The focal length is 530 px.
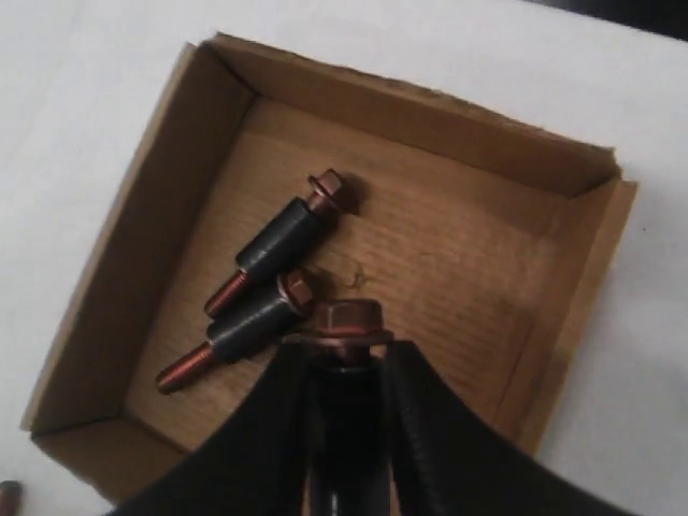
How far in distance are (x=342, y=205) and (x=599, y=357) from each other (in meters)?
0.106

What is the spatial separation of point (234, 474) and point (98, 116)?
9.00 inches

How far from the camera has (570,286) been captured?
0.513 feet

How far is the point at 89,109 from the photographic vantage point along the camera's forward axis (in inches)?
10.02

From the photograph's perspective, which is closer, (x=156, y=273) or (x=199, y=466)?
(x=199, y=466)

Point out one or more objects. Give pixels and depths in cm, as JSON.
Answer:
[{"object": "open cardboard box", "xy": [429, 113], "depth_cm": 17.6}]

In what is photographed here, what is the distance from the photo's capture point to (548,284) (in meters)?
0.181

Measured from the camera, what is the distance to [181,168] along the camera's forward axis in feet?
0.686

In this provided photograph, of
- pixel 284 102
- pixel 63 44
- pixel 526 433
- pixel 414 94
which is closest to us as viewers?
pixel 526 433

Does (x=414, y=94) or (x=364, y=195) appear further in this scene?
(x=364, y=195)

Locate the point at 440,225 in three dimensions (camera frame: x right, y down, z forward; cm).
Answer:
(3.7, -0.4, 20.2)

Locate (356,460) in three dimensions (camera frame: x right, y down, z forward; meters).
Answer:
(0.002, 0.045, 0.105)

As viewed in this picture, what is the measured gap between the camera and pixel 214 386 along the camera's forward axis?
0.216 m

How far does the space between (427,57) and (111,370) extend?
0.181 m

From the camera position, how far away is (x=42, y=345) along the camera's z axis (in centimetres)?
24.3

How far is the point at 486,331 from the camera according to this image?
0.628 ft

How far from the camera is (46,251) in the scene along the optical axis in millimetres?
250

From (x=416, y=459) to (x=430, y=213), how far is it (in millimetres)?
130
